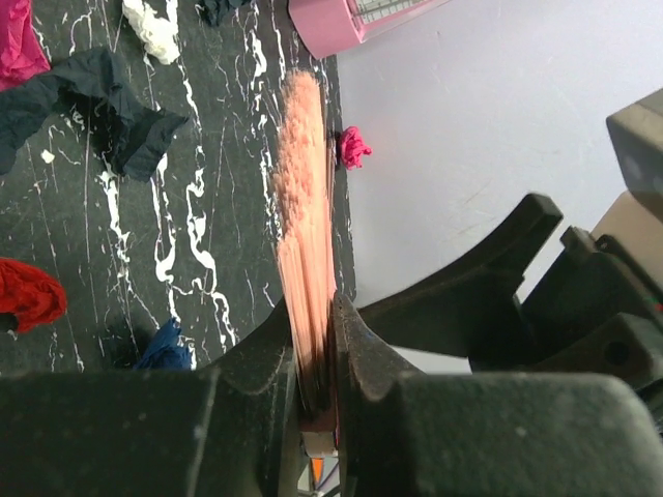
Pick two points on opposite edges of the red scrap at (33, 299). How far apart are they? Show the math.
Physical size ≈ 2.7 cm
Endpoints: (33, 267), (33, 326)
Apparent size = 326 − 267 = 59 px
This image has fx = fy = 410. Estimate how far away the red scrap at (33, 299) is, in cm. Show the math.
Distance = focal length × physical size ÷ apparent size = 410 × 2.7 ÷ 59 = 18.8 cm
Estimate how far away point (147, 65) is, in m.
0.27
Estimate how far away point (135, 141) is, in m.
0.23
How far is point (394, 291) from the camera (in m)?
0.72
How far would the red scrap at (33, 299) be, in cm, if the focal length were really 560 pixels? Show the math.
Distance = focal length × physical size ÷ apparent size = 560 × 2.7 ÷ 59 = 25.6 cm
